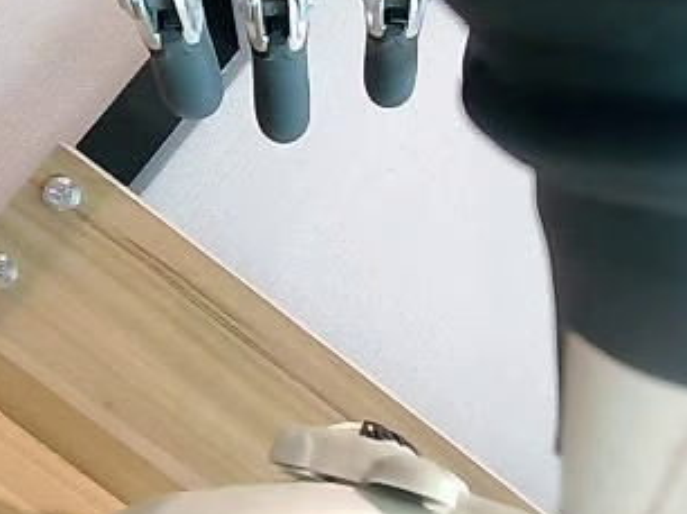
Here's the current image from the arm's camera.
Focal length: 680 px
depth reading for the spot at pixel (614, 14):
4 cm.
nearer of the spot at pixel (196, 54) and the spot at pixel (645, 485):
The spot at pixel (645, 485).
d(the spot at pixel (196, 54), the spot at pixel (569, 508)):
11 cm.
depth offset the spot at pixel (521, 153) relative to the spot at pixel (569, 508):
-2 cm.
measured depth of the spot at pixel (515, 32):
5 cm.
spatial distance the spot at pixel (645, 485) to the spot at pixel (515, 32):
4 cm.
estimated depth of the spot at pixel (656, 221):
5 cm.
